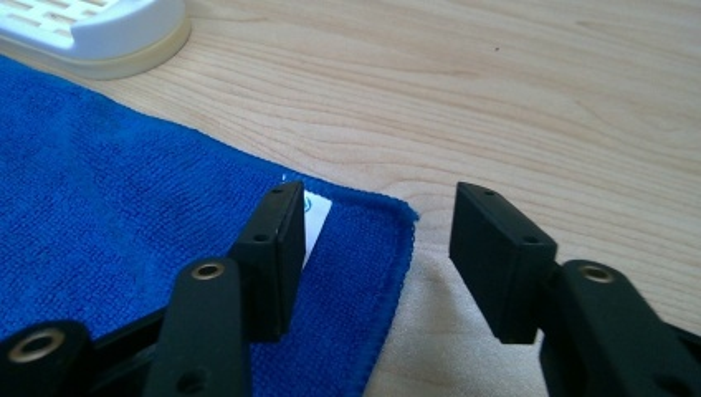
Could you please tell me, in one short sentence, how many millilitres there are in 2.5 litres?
There are 2,500 millilitres in 2.5 litres.
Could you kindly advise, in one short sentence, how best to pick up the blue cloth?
Pinch it gently near a corner and lift it slowly.
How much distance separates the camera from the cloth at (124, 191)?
0.127 m
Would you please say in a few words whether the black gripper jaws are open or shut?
They are open.
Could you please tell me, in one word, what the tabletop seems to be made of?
Wood
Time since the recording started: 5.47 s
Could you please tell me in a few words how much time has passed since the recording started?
5.47 seconds
